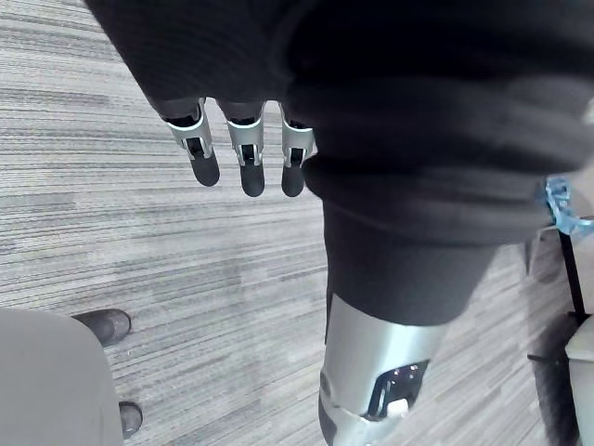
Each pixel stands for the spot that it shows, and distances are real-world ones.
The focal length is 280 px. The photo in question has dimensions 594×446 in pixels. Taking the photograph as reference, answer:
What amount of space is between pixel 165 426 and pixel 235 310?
0.239m

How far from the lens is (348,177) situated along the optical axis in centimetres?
6.6

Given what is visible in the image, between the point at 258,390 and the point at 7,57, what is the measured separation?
79.1cm

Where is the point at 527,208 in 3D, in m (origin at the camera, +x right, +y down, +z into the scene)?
(0.048, -0.005, 0.061)

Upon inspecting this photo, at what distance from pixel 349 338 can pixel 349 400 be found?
0.074 ft

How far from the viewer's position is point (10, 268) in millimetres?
445

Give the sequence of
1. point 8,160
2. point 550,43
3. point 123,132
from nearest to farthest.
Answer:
point 550,43
point 8,160
point 123,132

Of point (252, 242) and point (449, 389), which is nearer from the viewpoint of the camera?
point (252, 242)

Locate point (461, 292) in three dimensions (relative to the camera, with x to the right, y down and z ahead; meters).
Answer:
(0.041, 0.016, 0.073)

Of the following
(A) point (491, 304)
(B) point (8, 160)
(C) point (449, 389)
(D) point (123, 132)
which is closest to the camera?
(B) point (8, 160)

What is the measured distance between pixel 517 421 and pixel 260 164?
170.1cm

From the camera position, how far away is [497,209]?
6.0 centimetres

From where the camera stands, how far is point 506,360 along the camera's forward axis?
1.271m

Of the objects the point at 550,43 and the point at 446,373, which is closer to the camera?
the point at 550,43

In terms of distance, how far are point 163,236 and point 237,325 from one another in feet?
0.807

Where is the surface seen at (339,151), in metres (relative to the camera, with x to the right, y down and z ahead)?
(0.008, -0.019, 0.065)

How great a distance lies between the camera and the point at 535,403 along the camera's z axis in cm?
136.3

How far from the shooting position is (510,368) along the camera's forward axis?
1.283 meters

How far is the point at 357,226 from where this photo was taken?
2.73 inches

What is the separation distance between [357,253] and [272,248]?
0.629 meters

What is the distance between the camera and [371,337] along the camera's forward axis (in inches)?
3.02

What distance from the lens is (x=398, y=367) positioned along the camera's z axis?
0.079 m

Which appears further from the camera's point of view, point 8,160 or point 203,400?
point 203,400
